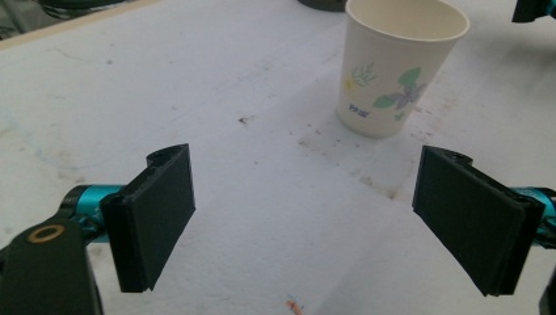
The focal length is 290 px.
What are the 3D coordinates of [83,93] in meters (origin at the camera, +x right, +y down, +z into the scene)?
(-0.164, -0.053, 0.238)

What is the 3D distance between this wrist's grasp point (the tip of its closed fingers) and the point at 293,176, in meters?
0.074

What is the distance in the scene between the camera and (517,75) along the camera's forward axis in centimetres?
28.0

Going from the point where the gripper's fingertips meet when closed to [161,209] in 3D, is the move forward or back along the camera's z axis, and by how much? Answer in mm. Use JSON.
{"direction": "back", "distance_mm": 33}

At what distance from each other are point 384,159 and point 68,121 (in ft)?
0.776

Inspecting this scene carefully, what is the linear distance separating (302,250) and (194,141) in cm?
10.9

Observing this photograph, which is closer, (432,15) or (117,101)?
(432,15)

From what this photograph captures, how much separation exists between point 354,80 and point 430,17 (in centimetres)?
6.6

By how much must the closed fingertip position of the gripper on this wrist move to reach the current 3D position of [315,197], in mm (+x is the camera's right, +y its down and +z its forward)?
(13, 17, 63)

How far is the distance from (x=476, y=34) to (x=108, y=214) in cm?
41.8

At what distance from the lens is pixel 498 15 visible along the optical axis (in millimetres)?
379

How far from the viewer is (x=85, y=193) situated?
0.076 metres

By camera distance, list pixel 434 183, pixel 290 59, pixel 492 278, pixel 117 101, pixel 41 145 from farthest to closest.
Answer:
pixel 290 59
pixel 117 101
pixel 41 145
pixel 434 183
pixel 492 278

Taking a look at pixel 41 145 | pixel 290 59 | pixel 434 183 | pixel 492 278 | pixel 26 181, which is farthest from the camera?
pixel 290 59

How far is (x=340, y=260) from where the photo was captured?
5.96 inches

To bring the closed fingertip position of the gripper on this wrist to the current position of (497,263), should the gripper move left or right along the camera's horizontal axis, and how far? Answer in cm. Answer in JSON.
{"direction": "right", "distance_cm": 4.3}

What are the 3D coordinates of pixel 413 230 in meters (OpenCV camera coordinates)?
(0.078, 0.042, 0.164)

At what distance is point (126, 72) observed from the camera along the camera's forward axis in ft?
0.852

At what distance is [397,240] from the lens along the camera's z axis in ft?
0.524

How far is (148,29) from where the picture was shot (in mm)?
316

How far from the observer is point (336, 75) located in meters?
0.268

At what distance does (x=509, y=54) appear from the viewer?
0.309 metres

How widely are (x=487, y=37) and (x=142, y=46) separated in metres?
0.391

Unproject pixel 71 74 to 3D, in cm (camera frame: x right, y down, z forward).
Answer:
(-18.8, -7.5, 25.6)

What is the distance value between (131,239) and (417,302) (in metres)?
0.136

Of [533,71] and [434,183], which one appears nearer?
[434,183]

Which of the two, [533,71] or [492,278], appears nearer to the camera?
[492,278]
